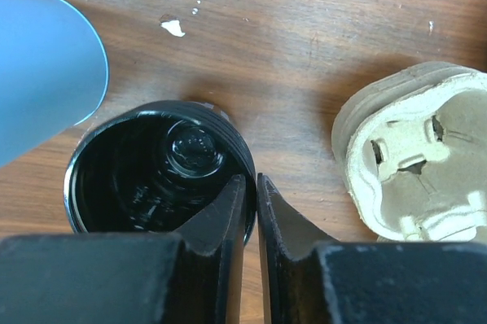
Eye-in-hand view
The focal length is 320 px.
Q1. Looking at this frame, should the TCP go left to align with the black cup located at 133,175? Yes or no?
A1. Yes.

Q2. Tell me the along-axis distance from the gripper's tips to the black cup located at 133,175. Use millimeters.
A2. 24 mm.

